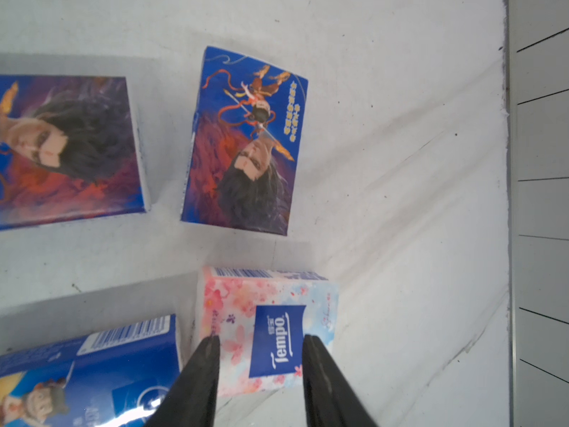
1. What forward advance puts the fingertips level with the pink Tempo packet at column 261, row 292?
23 millimeters
